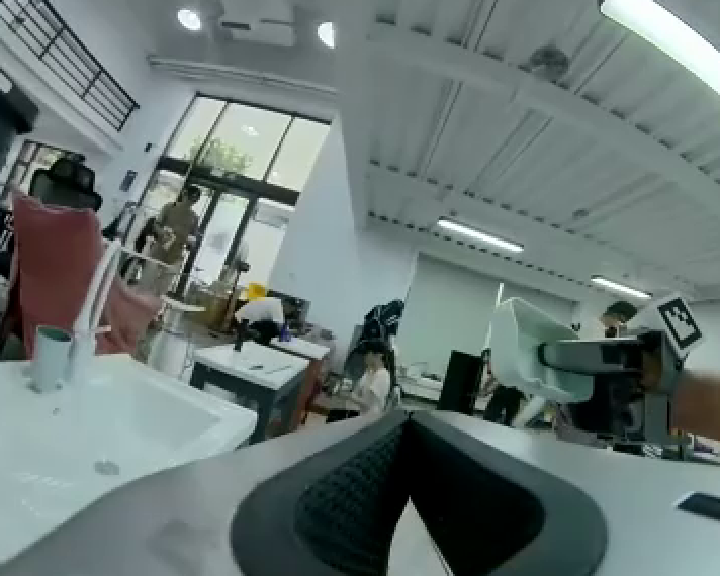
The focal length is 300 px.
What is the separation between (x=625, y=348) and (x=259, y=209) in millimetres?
5758

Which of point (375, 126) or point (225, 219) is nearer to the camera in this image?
point (375, 126)

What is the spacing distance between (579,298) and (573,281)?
358 mm

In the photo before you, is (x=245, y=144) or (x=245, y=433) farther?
(x=245, y=144)

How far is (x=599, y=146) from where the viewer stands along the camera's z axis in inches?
69.30

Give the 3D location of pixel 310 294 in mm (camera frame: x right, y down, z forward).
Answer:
(-817, 104, 5046)

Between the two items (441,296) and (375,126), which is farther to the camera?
(441,296)

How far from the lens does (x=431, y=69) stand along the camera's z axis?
1.567 meters

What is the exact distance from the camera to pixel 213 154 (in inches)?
218.19

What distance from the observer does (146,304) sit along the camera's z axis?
4.188 feet

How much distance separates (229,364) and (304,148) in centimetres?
530.1

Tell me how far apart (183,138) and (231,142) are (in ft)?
3.663

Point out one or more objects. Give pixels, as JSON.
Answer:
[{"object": "sink", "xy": [13, 435]}]

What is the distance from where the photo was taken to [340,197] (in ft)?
17.266

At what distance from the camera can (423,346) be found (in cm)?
507.4

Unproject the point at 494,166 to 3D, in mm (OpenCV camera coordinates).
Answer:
(1278, -1167, 2609)

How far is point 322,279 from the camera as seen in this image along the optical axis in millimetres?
5088

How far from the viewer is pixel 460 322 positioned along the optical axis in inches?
204.43
